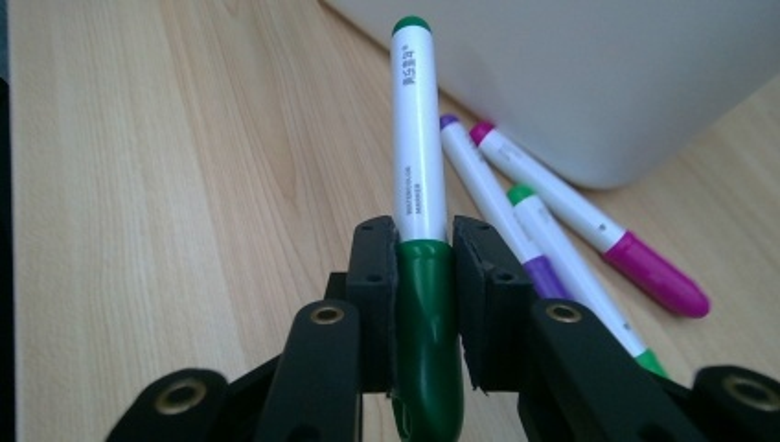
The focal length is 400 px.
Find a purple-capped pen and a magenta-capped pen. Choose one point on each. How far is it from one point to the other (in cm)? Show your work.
Purple-capped pen: at (466, 161), depth: about 19.7 cm
Magenta-capped pen: at (670, 288), depth: about 17.8 cm
Difference in the image plane: about 10.6 cm
Depth difference = 19.7 - 17.8 = 1.9 cm
Straight-line distance = sqrt(difference in the image plane^2 + depth difference^2) = sqrt(10.6^2 + 1.9^2) = 10.8 cm
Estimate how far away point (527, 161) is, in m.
0.199
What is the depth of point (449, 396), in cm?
8.5
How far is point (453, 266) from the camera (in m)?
0.100
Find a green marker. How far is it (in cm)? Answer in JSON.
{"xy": [429, 385], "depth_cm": 8.5}
